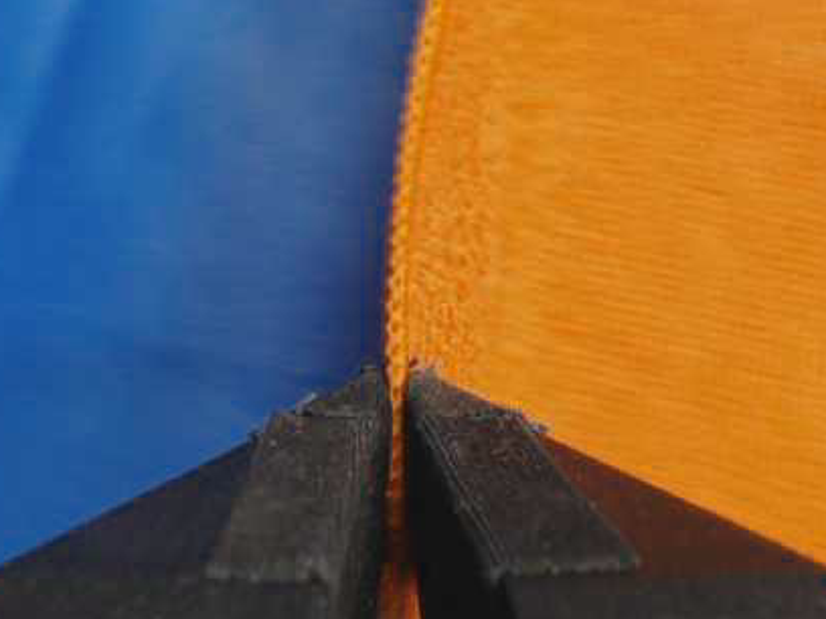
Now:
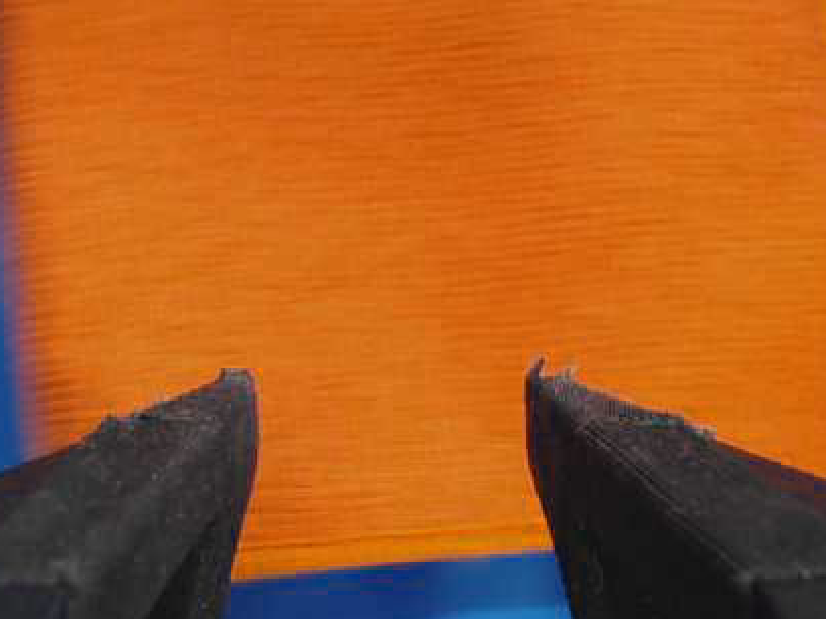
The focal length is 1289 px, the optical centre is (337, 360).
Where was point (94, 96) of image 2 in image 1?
out of view
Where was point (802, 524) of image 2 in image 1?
on the gripper
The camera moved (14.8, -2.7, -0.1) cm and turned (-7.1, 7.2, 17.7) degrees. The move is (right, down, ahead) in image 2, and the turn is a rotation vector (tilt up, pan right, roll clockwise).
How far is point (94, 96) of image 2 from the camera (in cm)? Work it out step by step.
Same point in image 1: out of view, so can't triangulate
Estimated depth ~ 21.7 cm
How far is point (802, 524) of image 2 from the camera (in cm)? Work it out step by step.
Same point in image 1: it moves with the camera, so can't triangulate
Estimated depth ~ 9.6 cm
